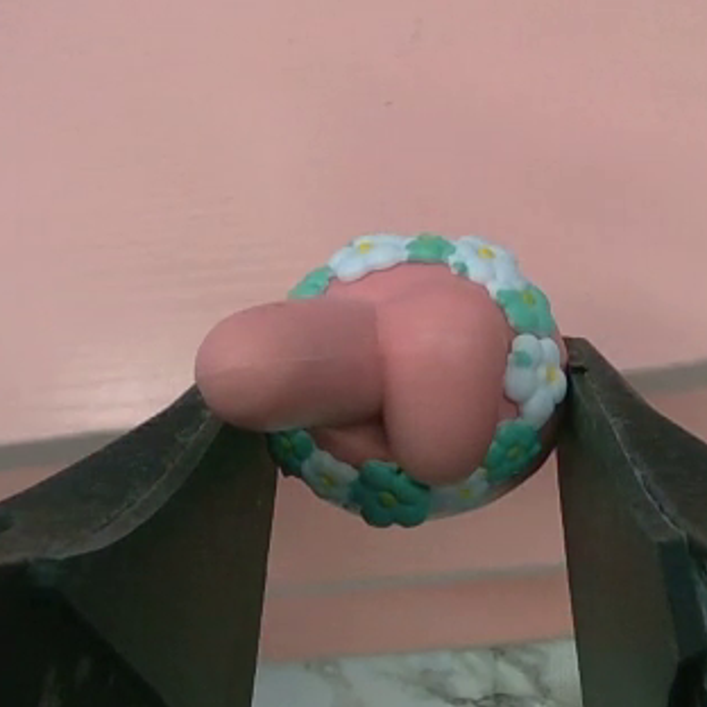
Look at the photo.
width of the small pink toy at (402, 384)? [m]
0.043 m.
